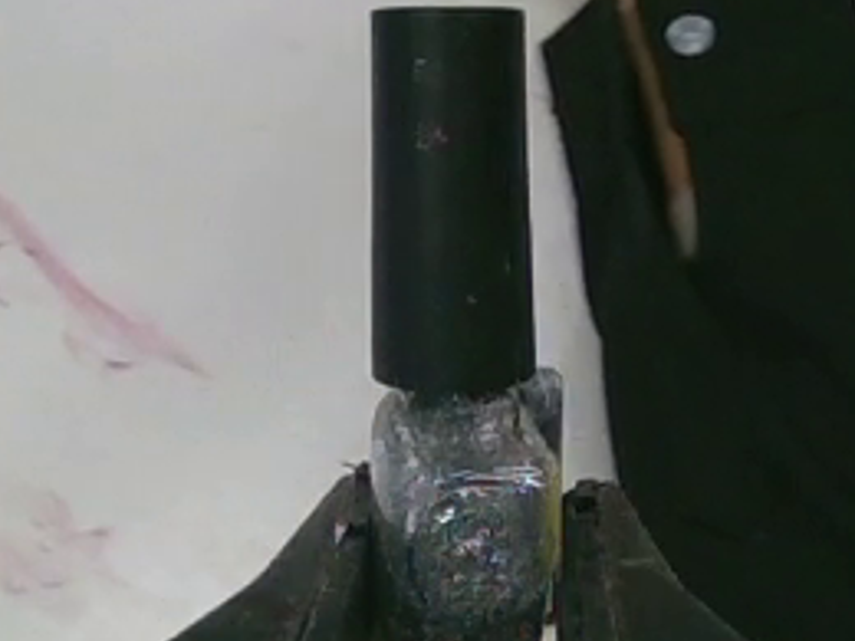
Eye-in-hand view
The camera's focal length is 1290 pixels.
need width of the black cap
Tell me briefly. About 0.6 inches across.
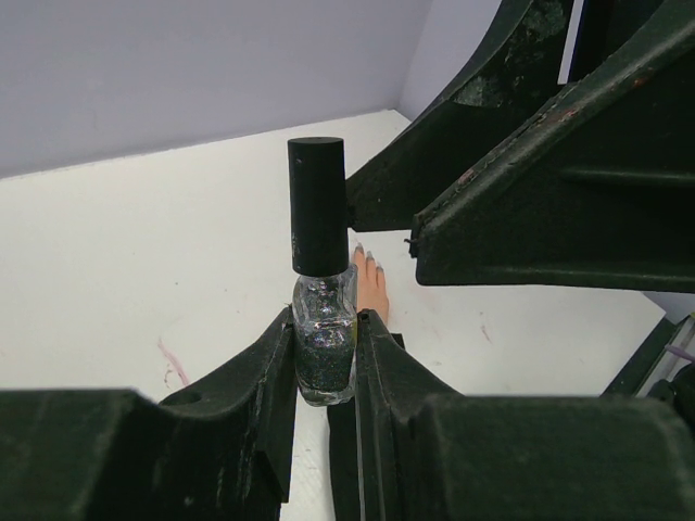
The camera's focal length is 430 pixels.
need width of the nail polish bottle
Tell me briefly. About 0.7 inches across.
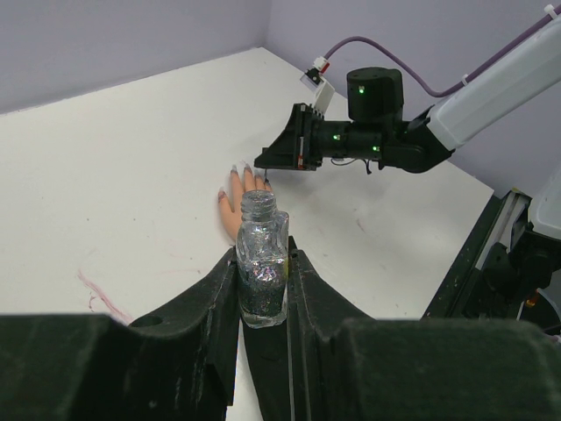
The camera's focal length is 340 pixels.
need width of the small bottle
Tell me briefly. About 0.7 inches across.
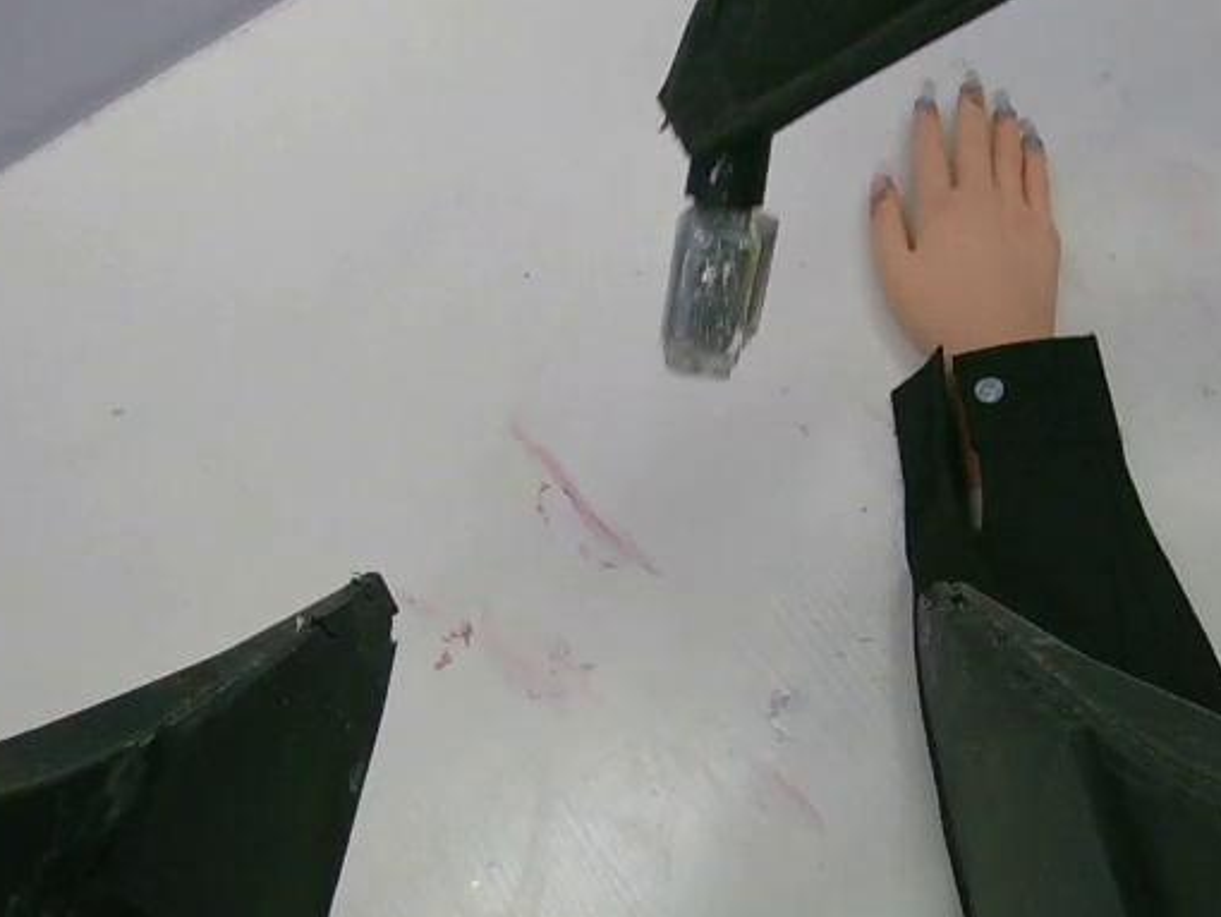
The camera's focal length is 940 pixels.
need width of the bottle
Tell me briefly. About 0.7 inches across.
